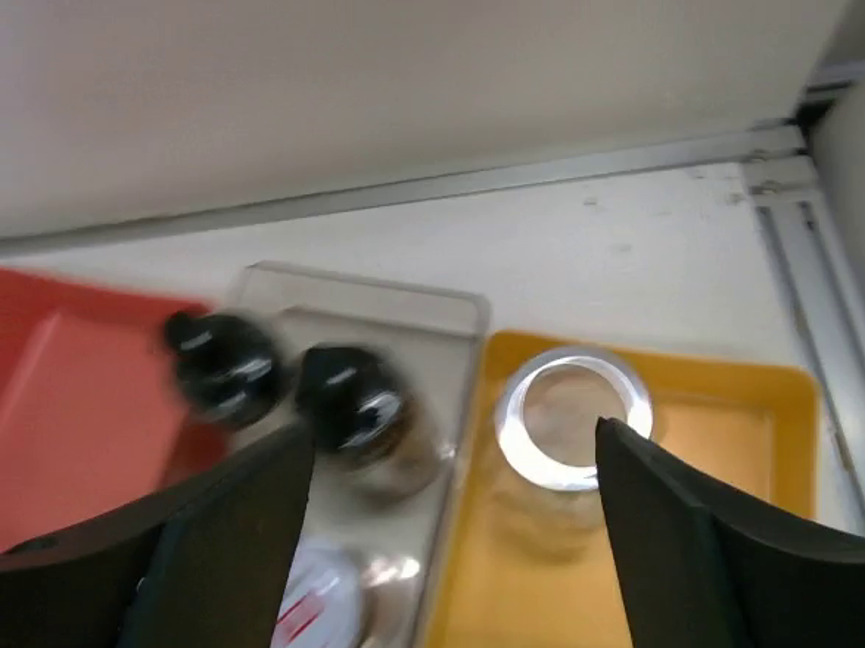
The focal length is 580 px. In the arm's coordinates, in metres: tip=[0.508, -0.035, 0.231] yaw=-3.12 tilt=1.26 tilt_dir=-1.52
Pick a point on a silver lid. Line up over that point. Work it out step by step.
Silver lid: at (541, 470)
Spot straight below the gripper: (502, 523)
Offset right in the picture ≈ 0.023 m
Offset up in the picture ≈ 0.011 m
Picture right, in the arm's axes = (cos(yaw), sin(yaw)) = (cos(-3.12), sin(-3.12)) = (-1.000, -0.022)
Picture up, in the arm's axes = (-sin(yaw), cos(yaw)) = (0.022, -1.000)
Move = offset right · picture right + offset up · picture up = 0.023 · (-1.000, -0.022) + 0.011 · (0.022, -1.000) = (-0.023, -0.012) m
New position = tip + move = (0.508, -0.035) + (-0.023, -0.012) = (0.485, -0.047) m
Length of the move = √((-0.023)² + (-0.012)²) = 0.026 m
Lined up before the move (within 0.02 m)? 0.026 ≥ 0.02, so no
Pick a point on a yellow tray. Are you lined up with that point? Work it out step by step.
Yellow tray: at (525, 632)
Spot straight below the gripper: (502, 523)
Offset right in the picture ≈ 0.011 m
Offset up in the picture ≈ -0.060 m
Picture right, in the arm's axes = (cos(yaw), sin(yaw)) = (cos(-3.12), sin(-3.12)) = (-1.000, -0.022)
Picture up, in the arm's axes = (-sin(yaw), cos(yaw)) = (0.022, -1.000)
Move = offset right · picture right + offset up · picture up = 0.011 · (-1.000, -0.022) + (-0.060) · (0.022, -1.000) = (-0.012, 0.060) m
New position = tip + move = (0.508, -0.035) + (-0.012, 0.060) = (0.496, 0.025) m
Length of the move = √((-0.012)² + 0.060²) = 0.061 m
Lined up (within 0.02 m)? 0.061 ≥ 0.02, so no
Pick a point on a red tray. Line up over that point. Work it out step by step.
Red tray: at (96, 430)
Spot straight below the gripper: (502, 523)
Offset right in the picture ≈ -0.279 m
Offset up in the picture ≈ 0.065 m
Picture right, in the arm's axes = (cos(yaw), sin(yaw)) = (cos(-3.12), sin(-3.12)) = (-1.000, -0.022)
Picture up, in the arm's axes = (-sin(yaw), cos(yaw)) = (0.022, -1.000)
Move = offset right · picture right + offset up · picture up = -0.279 · (-1.000, -0.022) + 0.065 · (0.022, -1.000) = (0.280, -0.059) m
New position = tip + move = (0.508, -0.035) + (0.280, -0.059) = (0.788, -0.094) m
Length of the move = √(0.280² + (-0.059)²) = 0.286 m
Lined up before the move (within 0.02 m)? 0.286 ≥ 0.02, so no
